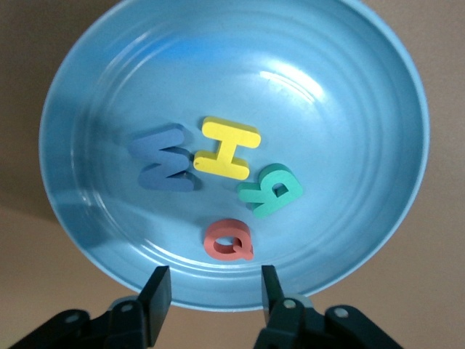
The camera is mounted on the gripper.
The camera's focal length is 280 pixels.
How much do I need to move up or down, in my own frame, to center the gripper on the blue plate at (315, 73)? up by 11.2 centimeters
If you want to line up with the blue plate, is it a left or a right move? right
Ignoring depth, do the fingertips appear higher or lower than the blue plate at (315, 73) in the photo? lower
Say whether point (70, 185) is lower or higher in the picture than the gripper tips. higher
